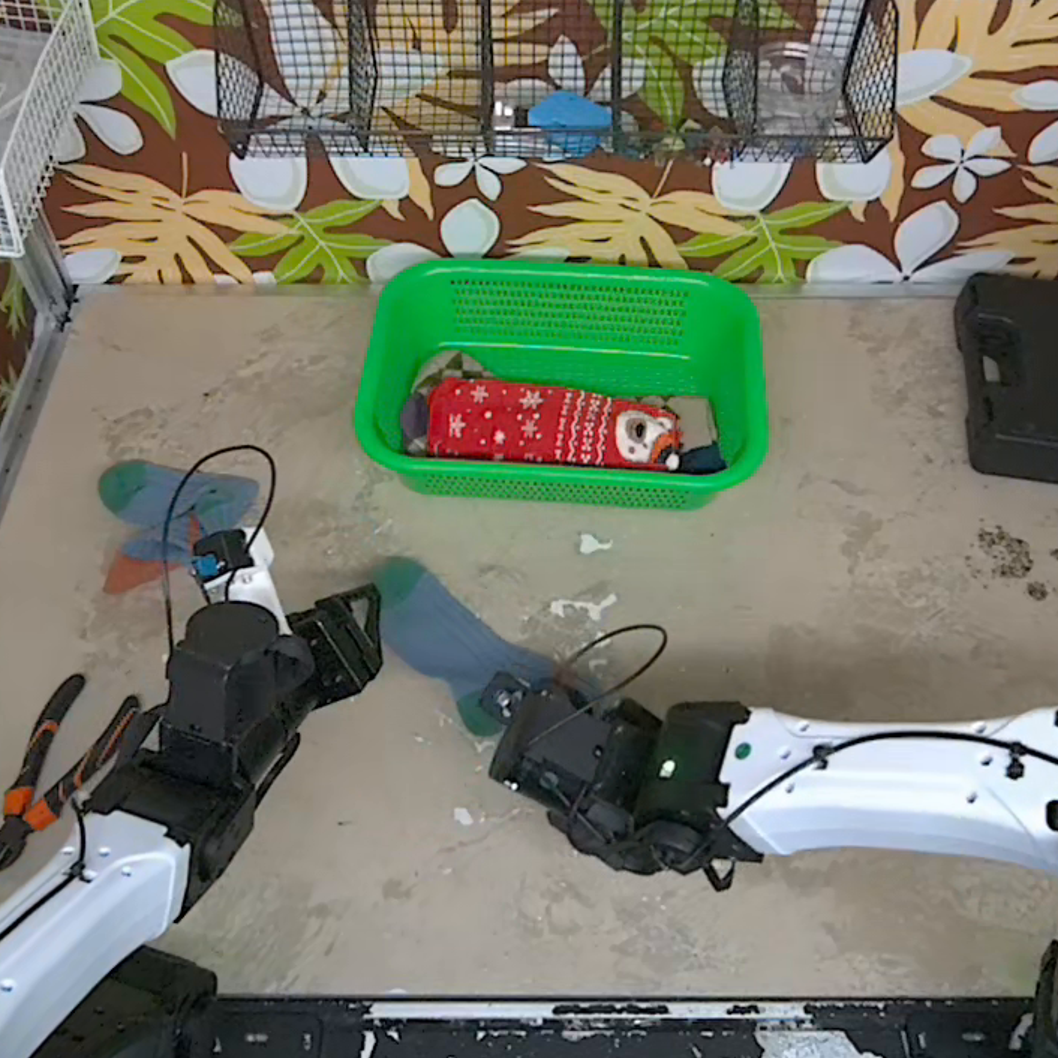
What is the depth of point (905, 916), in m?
0.823
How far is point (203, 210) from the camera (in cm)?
118.5
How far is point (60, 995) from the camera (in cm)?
51.4
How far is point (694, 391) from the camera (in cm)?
112.5
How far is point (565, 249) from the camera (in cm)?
122.8
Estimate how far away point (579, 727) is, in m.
0.634
